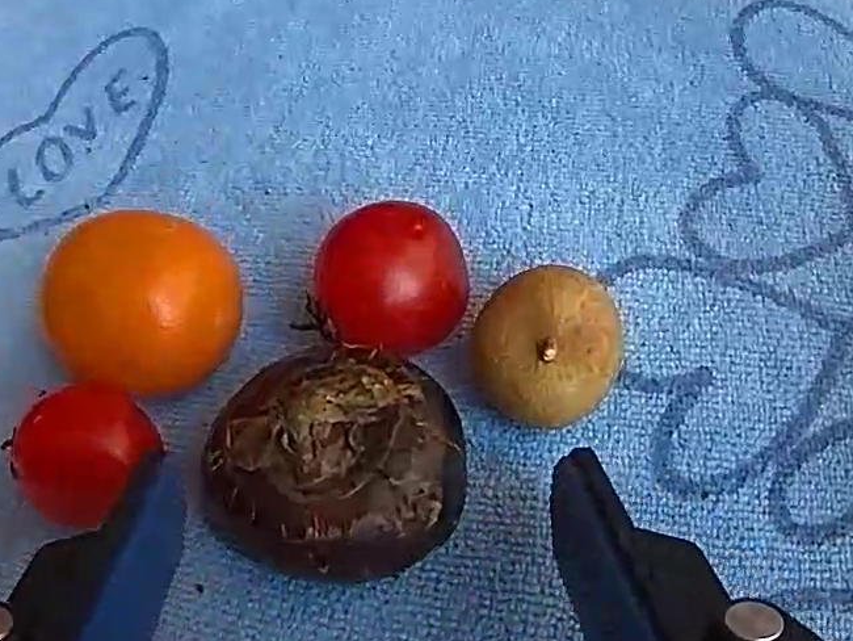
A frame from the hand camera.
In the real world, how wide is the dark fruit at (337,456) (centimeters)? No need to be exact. 4
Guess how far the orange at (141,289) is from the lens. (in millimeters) 142
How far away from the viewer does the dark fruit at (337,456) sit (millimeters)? 121
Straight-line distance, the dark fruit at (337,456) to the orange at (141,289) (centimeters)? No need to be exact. 5
